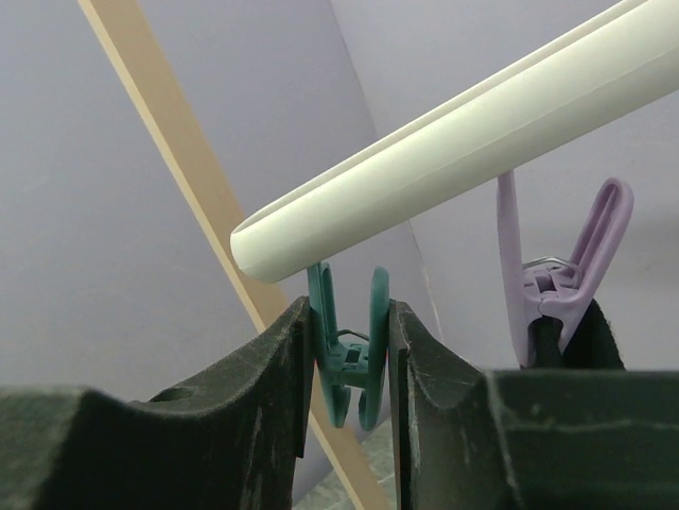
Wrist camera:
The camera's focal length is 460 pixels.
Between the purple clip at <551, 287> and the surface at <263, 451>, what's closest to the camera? The surface at <263, 451>
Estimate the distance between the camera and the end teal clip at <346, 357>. Approx. 139 mm
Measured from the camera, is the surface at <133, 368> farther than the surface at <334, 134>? No
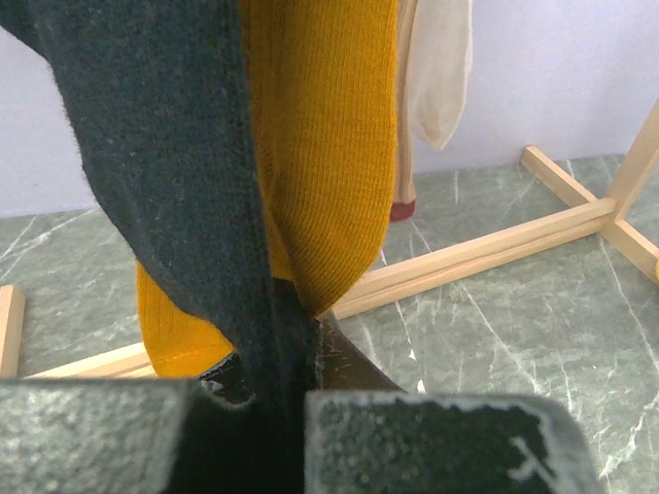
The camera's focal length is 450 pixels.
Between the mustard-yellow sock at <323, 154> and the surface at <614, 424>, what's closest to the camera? The mustard-yellow sock at <323, 154>
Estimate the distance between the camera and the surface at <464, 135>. Approx. 538 mm
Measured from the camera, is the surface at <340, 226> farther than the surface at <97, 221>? No
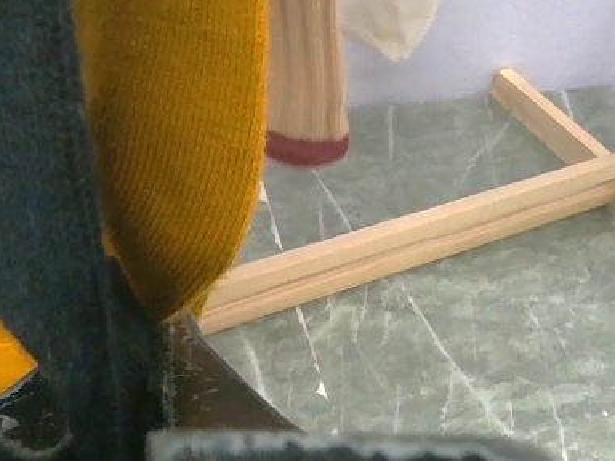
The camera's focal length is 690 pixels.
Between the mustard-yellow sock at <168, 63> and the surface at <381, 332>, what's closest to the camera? The mustard-yellow sock at <168, 63>
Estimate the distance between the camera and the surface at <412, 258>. Approx. 453 mm
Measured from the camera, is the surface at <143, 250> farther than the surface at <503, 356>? No
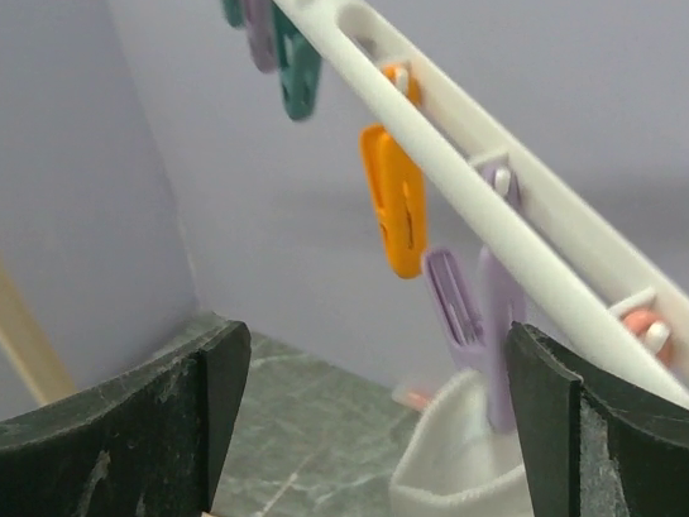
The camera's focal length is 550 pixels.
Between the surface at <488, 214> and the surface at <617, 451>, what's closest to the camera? The surface at <617, 451>
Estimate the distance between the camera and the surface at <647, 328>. Approx. 118 mm
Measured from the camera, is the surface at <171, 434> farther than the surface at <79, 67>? No
